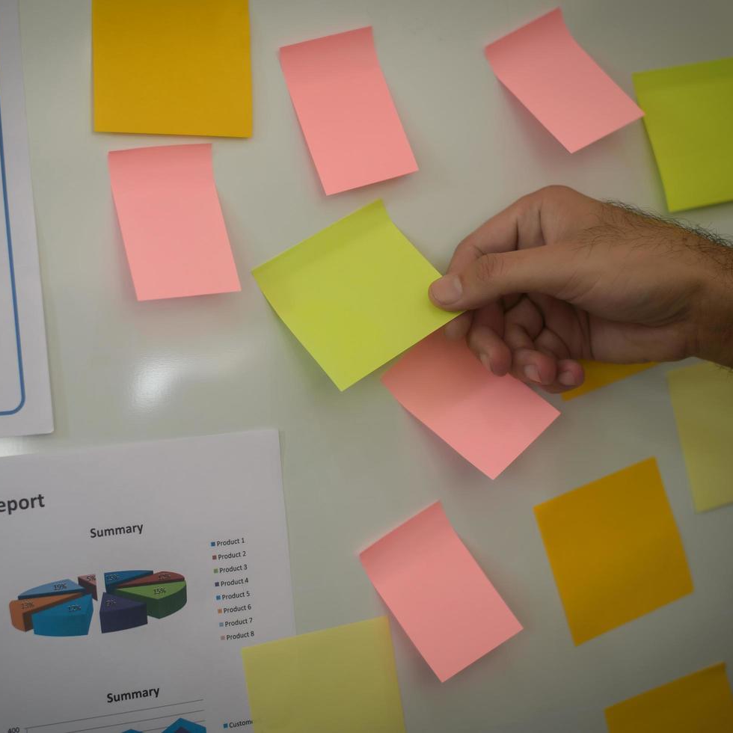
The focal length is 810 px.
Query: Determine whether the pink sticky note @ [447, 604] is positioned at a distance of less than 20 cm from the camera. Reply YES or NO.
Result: NO
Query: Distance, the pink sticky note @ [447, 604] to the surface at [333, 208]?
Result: 20.7 cm
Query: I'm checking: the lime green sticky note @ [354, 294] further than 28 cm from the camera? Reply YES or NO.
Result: YES
